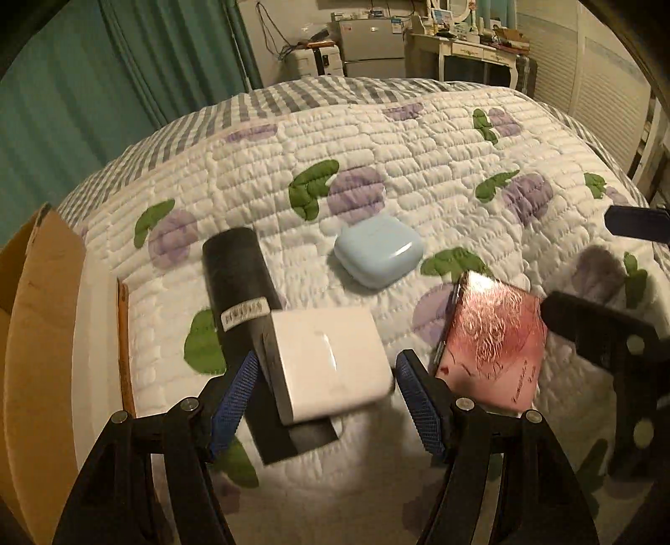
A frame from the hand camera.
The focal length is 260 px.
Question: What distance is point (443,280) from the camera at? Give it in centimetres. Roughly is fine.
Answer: About 14 centimeters from the camera.

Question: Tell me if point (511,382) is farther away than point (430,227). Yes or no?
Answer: no

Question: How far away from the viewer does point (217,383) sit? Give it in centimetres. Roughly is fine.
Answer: Depth: 9 centimeters.

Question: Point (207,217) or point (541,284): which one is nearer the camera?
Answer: That would be point (541,284).

